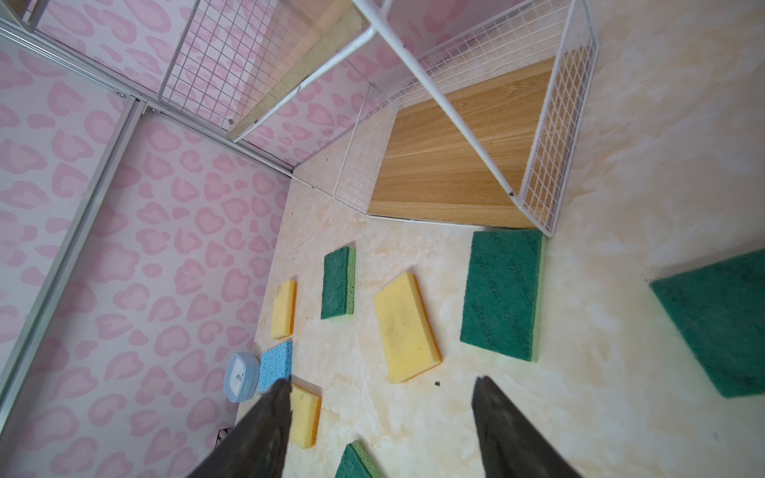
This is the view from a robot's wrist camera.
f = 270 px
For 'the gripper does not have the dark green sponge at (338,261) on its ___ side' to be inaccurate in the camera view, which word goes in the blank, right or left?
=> left
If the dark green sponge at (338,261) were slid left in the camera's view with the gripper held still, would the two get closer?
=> no
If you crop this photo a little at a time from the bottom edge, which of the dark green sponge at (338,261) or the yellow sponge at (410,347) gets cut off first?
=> the yellow sponge
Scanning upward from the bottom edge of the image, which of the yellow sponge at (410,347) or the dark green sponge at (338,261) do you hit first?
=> the yellow sponge
